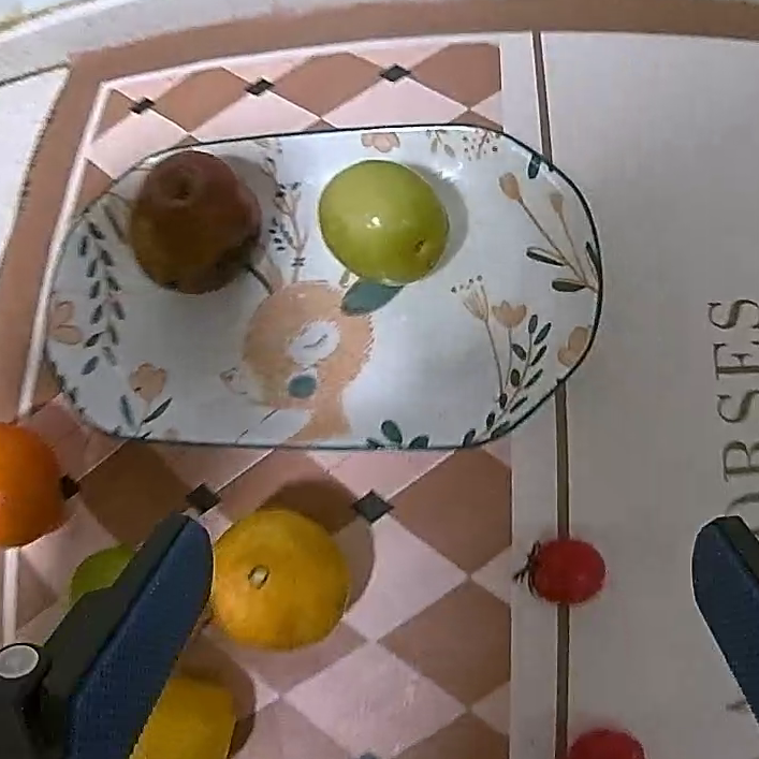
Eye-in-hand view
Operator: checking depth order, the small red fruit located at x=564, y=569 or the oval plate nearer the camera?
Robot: the small red fruit
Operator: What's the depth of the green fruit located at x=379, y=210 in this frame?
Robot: 27.4 centimetres
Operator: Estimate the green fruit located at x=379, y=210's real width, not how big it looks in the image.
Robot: 5.9 centimetres
